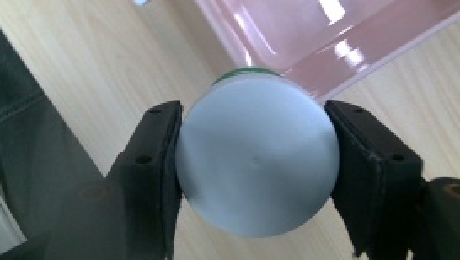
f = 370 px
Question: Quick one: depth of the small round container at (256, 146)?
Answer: 8.6cm

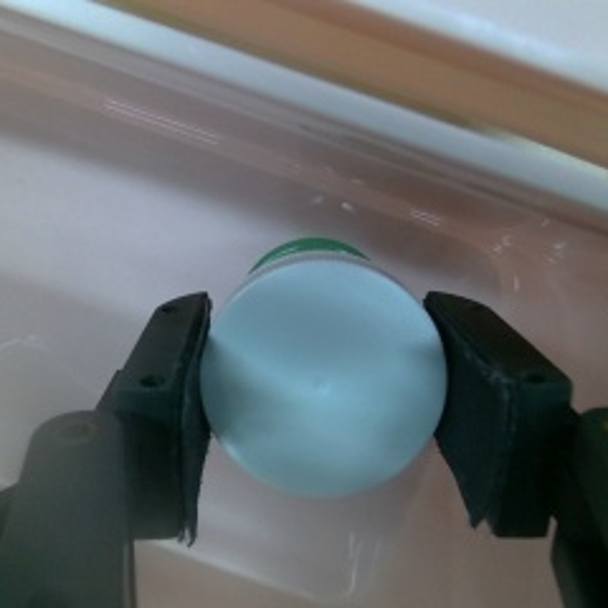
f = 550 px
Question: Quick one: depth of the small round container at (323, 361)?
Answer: 8.7cm

